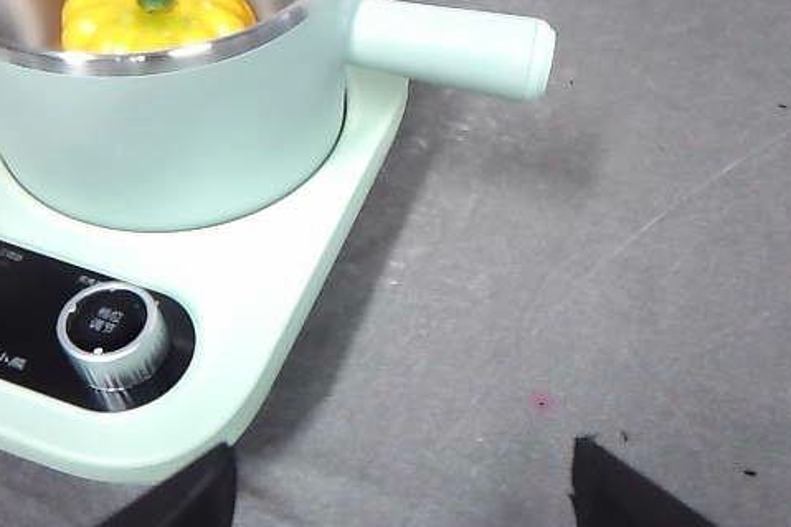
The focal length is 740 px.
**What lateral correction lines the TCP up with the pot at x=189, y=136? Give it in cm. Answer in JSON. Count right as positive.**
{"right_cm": -7.6}

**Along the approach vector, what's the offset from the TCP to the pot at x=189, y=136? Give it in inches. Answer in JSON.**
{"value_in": 6.3}

